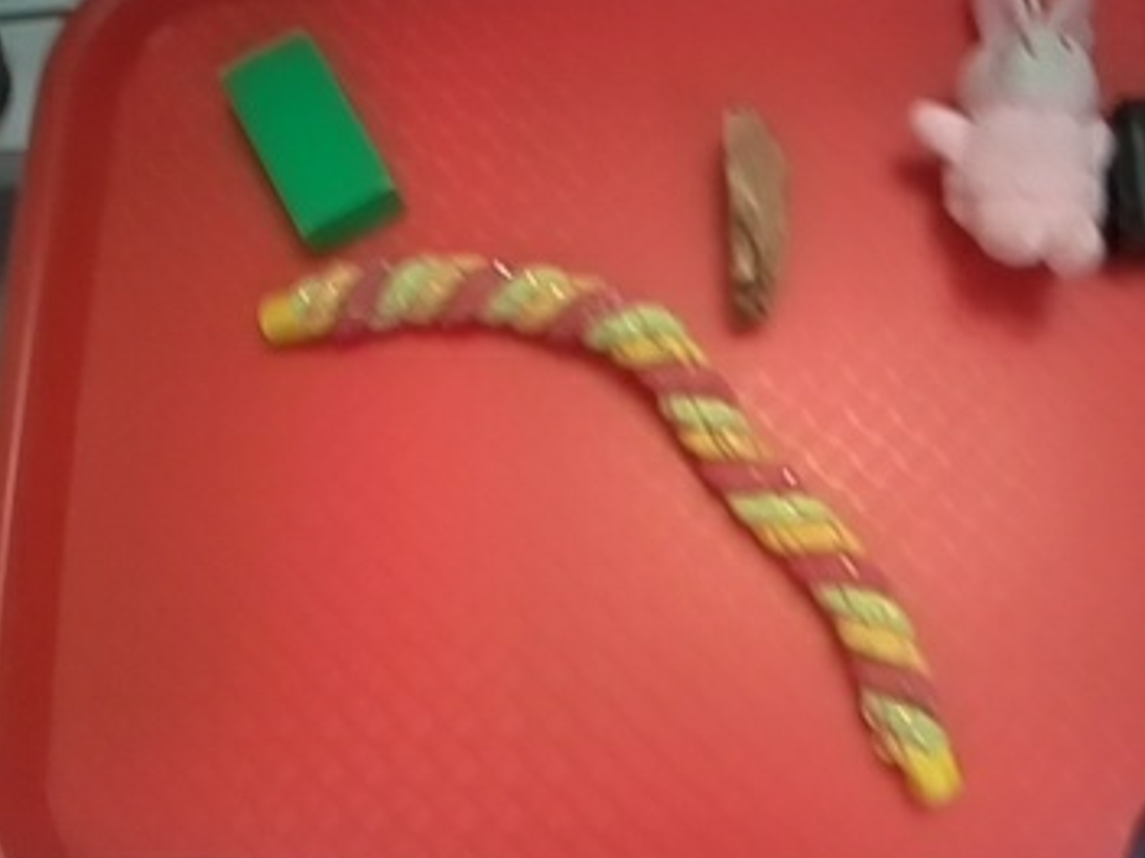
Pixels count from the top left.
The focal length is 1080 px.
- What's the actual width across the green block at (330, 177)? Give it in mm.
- 28 mm
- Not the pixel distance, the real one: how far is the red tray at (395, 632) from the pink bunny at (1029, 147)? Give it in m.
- 0.205 m
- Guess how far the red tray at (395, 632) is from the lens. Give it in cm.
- 27.5 cm
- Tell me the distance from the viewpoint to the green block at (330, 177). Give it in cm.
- 28.8 cm
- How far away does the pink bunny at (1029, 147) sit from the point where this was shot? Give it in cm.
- 27.4 cm
